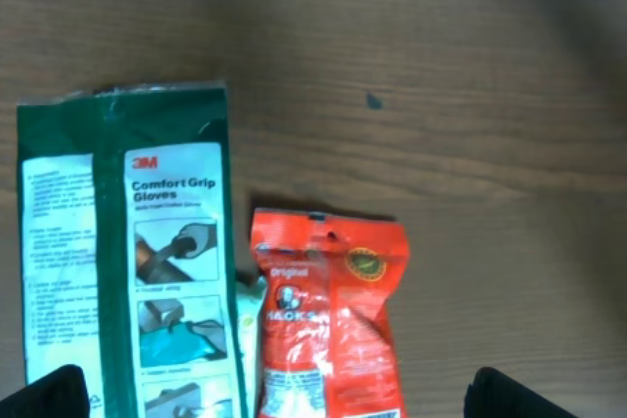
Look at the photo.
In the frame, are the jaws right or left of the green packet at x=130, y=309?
right
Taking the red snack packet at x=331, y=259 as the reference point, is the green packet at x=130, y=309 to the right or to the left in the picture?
left
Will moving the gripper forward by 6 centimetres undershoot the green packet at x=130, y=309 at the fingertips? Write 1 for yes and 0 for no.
1
